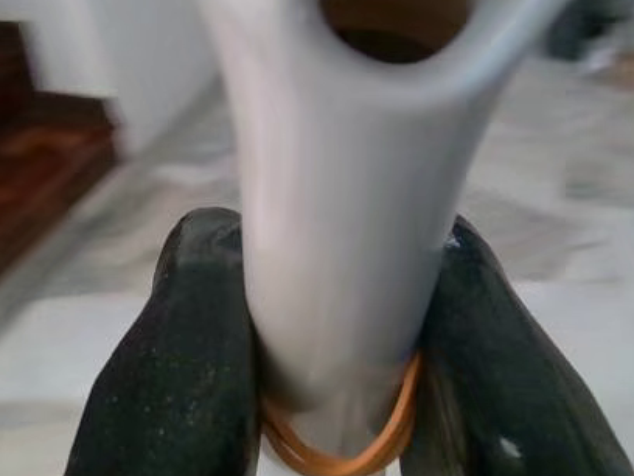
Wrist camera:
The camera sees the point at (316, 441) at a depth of 8 centimetres.
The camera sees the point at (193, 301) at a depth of 6 centimetres.
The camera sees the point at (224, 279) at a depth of 7 centimetres.
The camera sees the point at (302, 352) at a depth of 7 centimetres.
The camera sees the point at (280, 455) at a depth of 8 centimetres.
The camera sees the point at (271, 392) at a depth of 7 centimetres.
